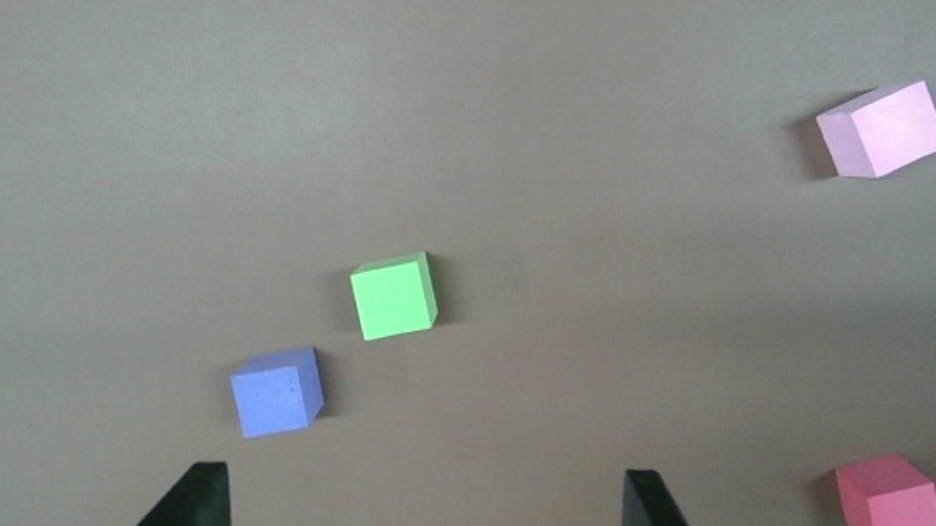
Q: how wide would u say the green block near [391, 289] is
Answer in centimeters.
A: 6.6 centimeters
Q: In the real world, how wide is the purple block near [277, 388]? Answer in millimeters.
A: 74 millimeters
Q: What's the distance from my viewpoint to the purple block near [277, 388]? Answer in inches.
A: 23.8 inches
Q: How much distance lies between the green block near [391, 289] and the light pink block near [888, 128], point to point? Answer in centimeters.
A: 43.5 centimeters
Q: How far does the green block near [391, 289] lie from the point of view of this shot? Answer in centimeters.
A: 58.4 centimeters
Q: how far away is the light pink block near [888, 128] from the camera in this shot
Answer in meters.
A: 0.547 meters
